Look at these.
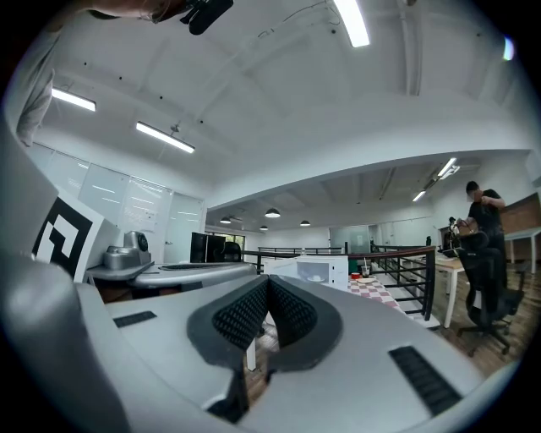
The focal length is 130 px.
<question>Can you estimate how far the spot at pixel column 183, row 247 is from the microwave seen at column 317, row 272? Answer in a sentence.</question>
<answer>My estimate is 3.37 m.</answer>
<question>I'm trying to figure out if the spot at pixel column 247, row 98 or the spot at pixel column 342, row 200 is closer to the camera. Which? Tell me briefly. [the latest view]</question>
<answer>The spot at pixel column 247, row 98.</answer>
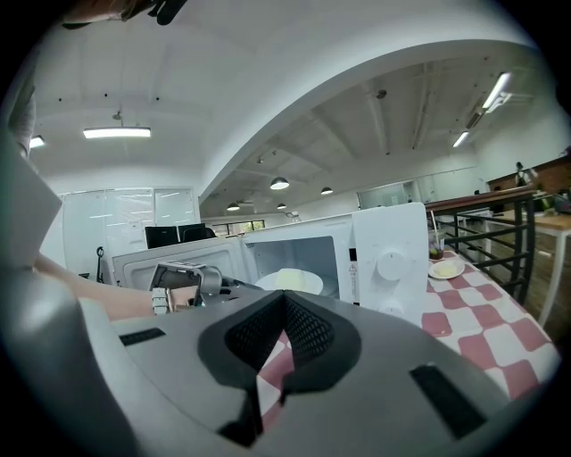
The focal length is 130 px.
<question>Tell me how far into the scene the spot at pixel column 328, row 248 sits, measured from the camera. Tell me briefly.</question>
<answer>Somewhere near 0.50 m.</answer>
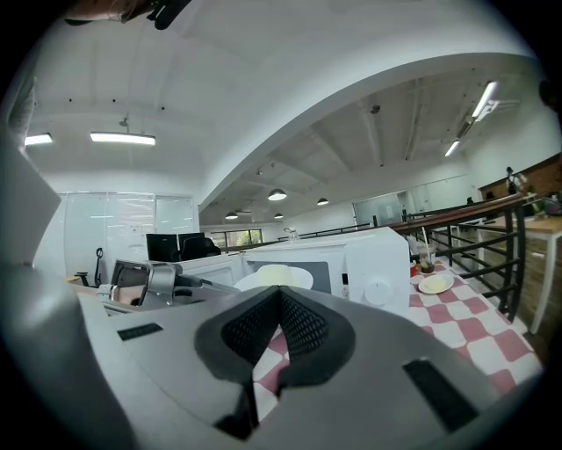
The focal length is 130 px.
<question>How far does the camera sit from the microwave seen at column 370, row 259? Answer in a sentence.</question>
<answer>The camera is 0.18 m from the microwave seen at column 370, row 259.</answer>
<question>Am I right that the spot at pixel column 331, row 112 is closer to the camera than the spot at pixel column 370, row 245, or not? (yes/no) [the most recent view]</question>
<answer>No.</answer>
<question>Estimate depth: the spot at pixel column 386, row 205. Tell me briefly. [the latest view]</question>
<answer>Roughly 4.47 m from the viewpoint.</answer>
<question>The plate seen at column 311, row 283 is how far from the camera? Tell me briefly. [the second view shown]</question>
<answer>About 0.30 m.</answer>
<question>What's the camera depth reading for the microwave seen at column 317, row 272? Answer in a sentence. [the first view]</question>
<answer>The depth is 0.97 m.</answer>
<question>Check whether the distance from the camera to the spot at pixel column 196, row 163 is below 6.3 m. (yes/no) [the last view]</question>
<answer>Yes.</answer>
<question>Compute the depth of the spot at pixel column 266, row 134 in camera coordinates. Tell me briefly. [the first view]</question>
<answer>About 2.77 m.</answer>
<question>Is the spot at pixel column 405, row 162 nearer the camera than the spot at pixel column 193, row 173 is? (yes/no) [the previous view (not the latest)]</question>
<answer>No.</answer>
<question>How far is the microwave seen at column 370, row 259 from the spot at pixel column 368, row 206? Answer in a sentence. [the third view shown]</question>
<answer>I get 5.91 m.</answer>
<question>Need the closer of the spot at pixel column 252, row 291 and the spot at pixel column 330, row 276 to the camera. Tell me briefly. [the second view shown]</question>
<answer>Looks like the spot at pixel column 252, row 291.</answer>
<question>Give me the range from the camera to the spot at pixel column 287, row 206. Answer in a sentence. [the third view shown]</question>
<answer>I'd say 6.27 m.</answer>
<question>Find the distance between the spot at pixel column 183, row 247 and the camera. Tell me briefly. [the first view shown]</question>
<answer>About 2.90 m from the camera.</answer>
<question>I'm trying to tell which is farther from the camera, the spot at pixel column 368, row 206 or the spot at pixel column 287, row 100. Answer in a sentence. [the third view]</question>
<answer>My answer is the spot at pixel column 368, row 206.</answer>
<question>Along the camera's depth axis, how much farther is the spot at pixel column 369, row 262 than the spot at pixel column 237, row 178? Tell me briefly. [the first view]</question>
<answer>Estimated 2.03 m.</answer>
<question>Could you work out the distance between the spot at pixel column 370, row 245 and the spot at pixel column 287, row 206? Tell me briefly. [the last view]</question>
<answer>Somewhere around 6.15 m.</answer>
